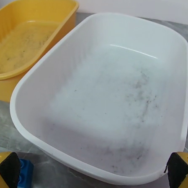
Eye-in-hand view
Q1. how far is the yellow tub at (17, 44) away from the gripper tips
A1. 292 mm

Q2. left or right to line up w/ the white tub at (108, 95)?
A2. Right

